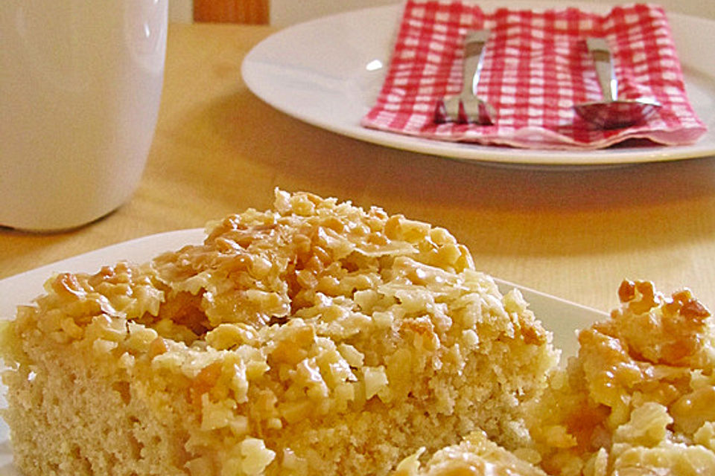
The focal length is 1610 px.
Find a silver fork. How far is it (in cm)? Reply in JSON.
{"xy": [469, 85], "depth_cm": 65.2}
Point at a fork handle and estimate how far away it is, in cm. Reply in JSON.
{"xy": [473, 59], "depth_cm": 68.6}
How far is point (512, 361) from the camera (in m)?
0.44
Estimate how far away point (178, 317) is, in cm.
43.5
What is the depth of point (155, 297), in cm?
43.5
